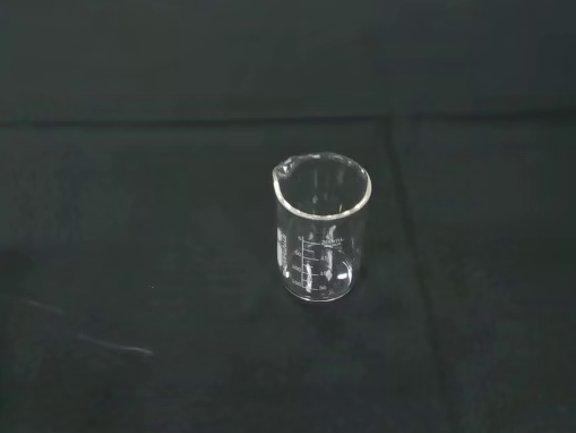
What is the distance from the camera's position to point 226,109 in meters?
0.70

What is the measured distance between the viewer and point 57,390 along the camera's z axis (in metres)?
0.48

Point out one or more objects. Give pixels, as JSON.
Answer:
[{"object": "beaker", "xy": [321, 228]}]

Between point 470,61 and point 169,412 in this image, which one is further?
point 470,61

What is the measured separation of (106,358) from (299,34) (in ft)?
1.47

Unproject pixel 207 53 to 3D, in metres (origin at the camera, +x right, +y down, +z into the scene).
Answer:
(-0.088, -0.179, 0.766)

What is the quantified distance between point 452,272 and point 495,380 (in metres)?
0.10

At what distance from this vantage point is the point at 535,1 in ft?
2.73

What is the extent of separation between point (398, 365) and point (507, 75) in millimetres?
384

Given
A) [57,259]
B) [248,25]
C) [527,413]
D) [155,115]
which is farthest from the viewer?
[248,25]

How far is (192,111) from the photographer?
0.70 meters

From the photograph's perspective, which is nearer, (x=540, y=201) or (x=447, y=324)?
(x=447, y=324)

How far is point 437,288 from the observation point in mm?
540

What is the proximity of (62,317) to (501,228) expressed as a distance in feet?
1.19

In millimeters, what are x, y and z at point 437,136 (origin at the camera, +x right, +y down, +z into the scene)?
(145, -77, 667)

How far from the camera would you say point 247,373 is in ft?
1.61

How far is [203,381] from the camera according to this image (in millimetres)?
486

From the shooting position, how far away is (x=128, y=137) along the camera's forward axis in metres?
0.67
